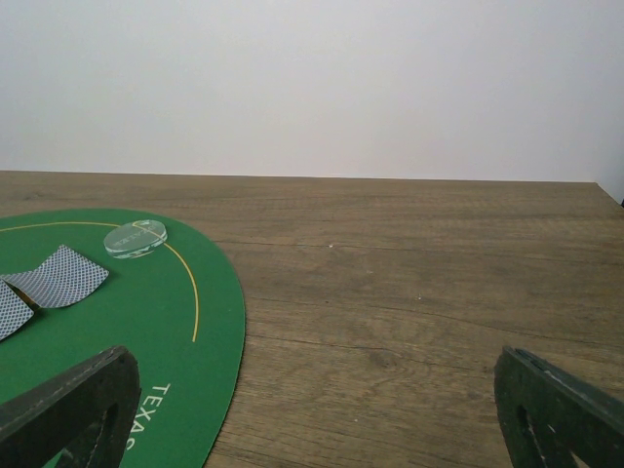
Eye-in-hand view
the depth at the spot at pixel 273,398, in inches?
9.1 in
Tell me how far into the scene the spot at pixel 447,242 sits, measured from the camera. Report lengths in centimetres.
36.6 cm
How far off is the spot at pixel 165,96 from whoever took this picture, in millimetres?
502 mm
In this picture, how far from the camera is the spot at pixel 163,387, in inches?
9.5 in
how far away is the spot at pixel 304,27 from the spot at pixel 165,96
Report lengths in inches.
8.1 in
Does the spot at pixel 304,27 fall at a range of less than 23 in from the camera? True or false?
true
